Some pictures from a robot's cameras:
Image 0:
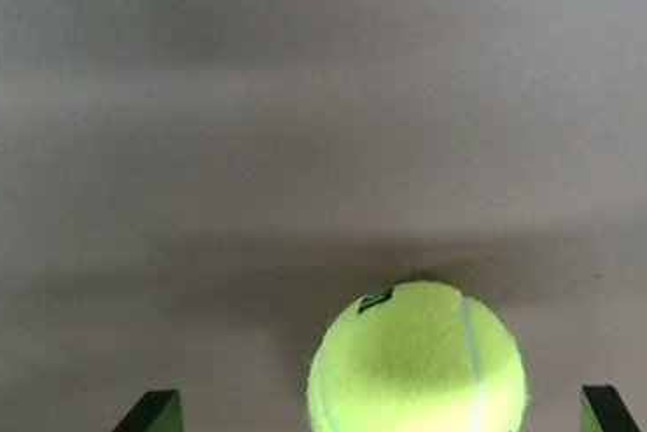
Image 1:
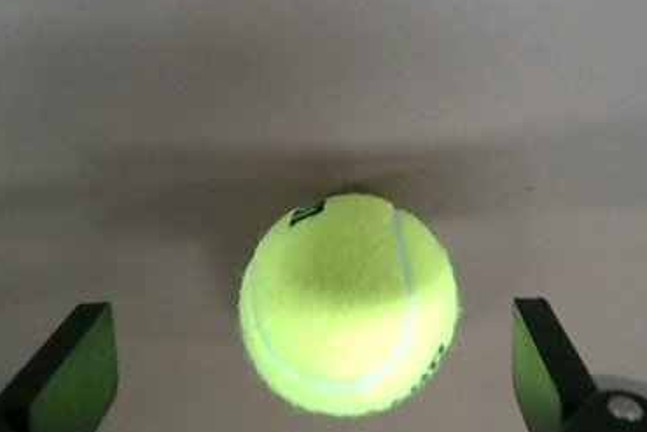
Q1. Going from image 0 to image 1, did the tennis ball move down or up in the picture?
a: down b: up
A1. b

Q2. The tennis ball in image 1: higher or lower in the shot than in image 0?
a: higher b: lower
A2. a

